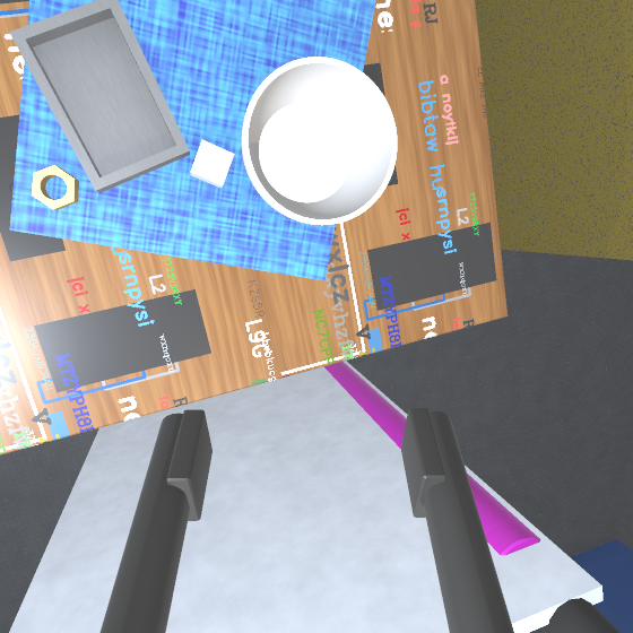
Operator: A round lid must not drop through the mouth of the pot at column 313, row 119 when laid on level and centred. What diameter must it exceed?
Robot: Approximately 13 centimeters.
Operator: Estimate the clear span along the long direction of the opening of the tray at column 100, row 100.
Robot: Approximately 11 centimeters.
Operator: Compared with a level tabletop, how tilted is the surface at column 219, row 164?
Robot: Approximately 0°.
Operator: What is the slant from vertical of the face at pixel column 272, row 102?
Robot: Approximately 23°.
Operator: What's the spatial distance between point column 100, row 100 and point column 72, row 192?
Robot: Approximately 8 centimeters.
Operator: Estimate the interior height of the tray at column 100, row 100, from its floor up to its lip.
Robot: Approximately 2 centimeters.
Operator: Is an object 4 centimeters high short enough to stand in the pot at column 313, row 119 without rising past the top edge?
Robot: Yes.
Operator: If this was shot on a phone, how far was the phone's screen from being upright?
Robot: Approximately 72°.
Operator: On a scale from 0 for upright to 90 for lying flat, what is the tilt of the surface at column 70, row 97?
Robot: Approximately 90°.
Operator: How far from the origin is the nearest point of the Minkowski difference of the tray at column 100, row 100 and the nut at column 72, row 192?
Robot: Approximately 1 centimeter.
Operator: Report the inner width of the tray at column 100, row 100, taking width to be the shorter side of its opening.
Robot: Approximately 7 centimeters.
